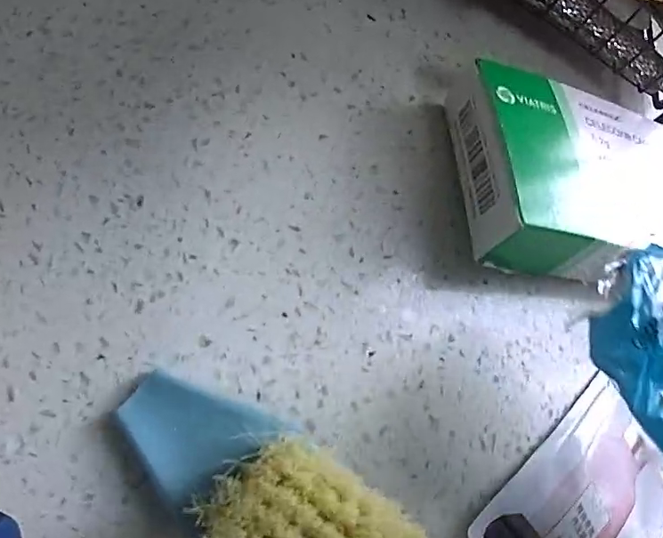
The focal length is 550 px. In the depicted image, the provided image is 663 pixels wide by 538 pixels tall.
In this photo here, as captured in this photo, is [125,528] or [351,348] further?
[351,348]

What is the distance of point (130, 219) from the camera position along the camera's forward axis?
149mm

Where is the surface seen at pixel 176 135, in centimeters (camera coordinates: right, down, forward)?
(-4.7, -4.3, 16.1)

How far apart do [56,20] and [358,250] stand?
0.135 meters

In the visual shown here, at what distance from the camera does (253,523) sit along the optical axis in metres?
0.105

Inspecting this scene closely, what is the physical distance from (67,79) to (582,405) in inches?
8.10

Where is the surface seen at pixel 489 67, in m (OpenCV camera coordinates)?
(0.055, -0.069, 0.171)

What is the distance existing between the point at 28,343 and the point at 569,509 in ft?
0.576

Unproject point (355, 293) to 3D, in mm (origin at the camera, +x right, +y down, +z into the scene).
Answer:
(7, 7, 161)

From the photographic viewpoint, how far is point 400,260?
0.170 meters

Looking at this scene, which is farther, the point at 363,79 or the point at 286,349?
the point at 363,79

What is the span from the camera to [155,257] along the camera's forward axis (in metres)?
0.147

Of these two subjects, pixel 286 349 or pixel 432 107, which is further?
pixel 432 107

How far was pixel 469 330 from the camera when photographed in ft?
0.555

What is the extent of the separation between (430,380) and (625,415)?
3.32 inches

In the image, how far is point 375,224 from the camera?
0.561 feet

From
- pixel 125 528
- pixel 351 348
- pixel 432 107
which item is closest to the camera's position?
pixel 125 528

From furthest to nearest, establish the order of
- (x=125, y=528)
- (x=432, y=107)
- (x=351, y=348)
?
(x=432, y=107) > (x=351, y=348) > (x=125, y=528)

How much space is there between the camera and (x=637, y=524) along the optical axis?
164mm

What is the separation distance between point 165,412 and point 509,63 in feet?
0.647

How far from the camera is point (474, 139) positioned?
0.174m

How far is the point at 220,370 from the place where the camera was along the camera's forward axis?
0.467ft

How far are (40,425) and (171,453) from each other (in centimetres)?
3.8
